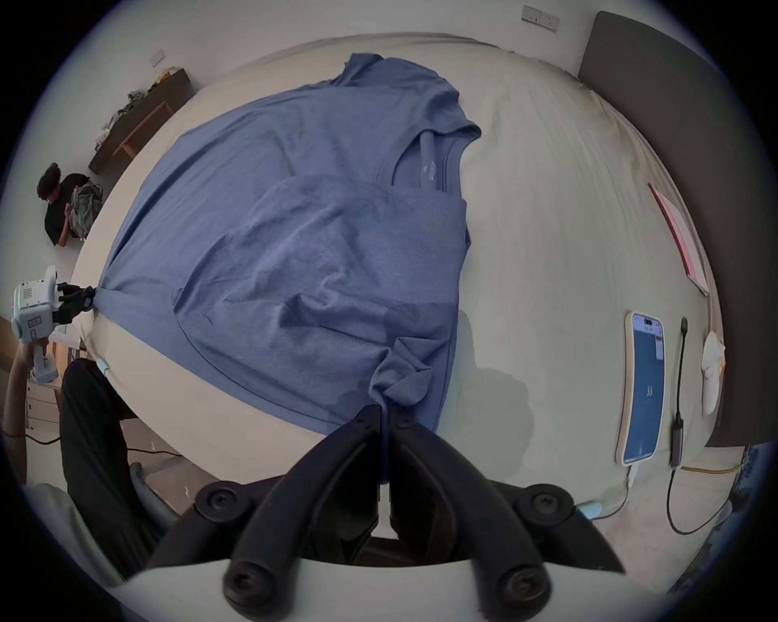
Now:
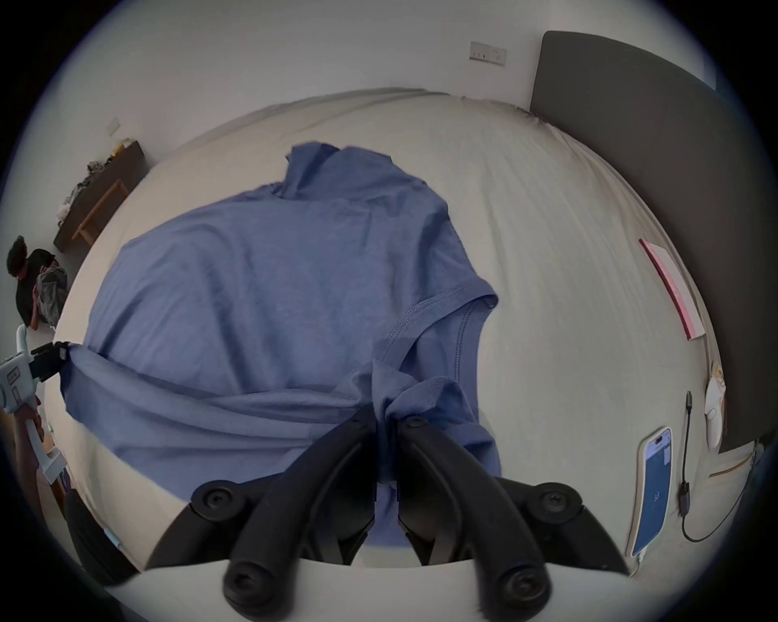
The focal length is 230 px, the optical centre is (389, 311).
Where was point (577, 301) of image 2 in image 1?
[560, 172]
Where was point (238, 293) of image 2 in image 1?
[298, 128]
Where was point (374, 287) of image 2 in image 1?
[397, 124]
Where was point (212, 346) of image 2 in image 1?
[271, 153]
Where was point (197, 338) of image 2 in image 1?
[259, 152]
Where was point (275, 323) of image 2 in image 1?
[323, 139]
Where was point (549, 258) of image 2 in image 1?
[540, 144]
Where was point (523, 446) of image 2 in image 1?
[495, 226]
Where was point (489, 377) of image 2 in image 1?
[470, 178]
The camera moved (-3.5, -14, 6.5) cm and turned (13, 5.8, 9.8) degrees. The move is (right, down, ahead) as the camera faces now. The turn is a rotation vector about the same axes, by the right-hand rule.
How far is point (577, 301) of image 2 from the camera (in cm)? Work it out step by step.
In image 1: (560, 172)
Lens distortion: too large to triangulate
Depth ≈ 18.5 cm
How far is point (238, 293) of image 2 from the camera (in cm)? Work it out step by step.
In image 1: (298, 128)
Lens distortion: too large to triangulate
Depth ≈ 18.4 cm
